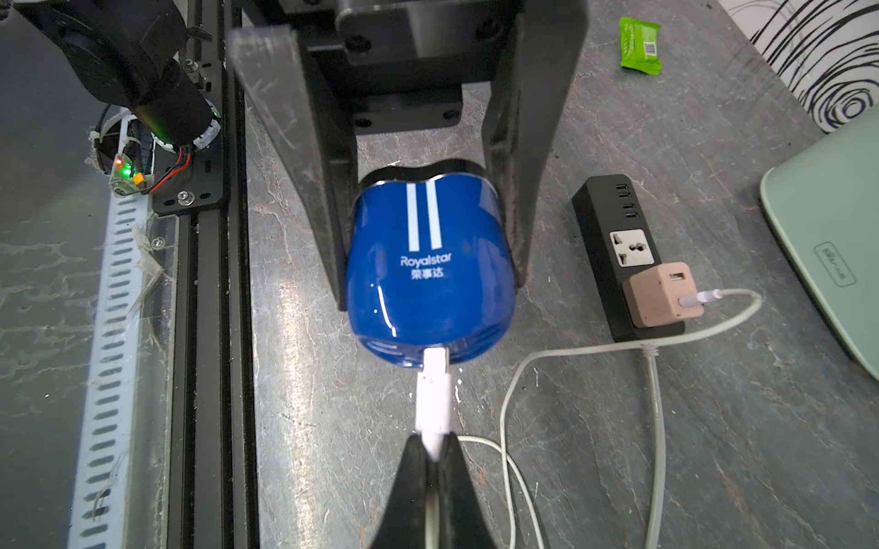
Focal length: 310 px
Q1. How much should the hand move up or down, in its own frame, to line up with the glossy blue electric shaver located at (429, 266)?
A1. 5.0 cm up

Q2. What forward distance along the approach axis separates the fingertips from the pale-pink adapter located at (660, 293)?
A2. ~14.3 cm

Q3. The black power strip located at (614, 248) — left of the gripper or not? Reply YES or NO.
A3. NO

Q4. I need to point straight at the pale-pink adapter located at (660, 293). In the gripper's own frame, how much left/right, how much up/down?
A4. 17.4 cm right, 3.0 cm down

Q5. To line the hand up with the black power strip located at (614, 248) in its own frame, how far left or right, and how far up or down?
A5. 17.2 cm right, 2.2 cm down

